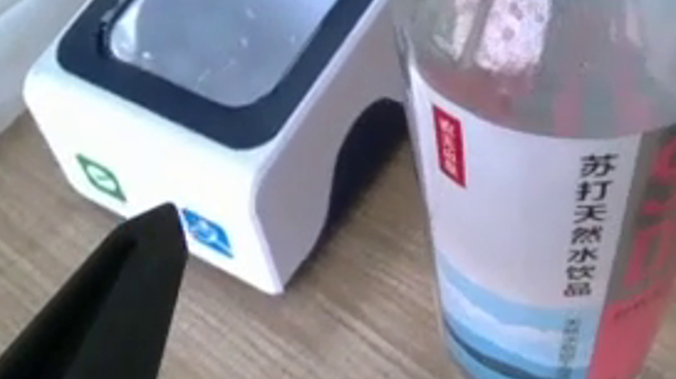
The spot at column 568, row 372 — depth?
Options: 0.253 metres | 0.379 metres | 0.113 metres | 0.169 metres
0.169 metres
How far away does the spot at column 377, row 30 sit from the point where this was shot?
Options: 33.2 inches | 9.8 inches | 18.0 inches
9.8 inches
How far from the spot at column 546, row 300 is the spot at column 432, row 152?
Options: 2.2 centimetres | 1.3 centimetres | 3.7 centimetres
3.7 centimetres
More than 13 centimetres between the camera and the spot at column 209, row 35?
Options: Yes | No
Yes
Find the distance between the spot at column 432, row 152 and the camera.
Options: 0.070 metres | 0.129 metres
0.129 metres
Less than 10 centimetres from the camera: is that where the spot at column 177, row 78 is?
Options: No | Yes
No
